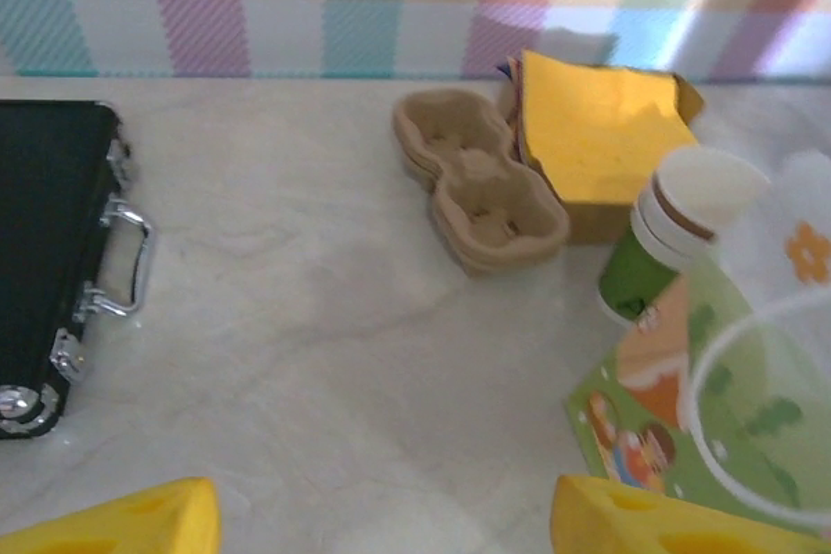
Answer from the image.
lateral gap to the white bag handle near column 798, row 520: 18.4 cm right
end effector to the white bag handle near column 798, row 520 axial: 10.3 cm
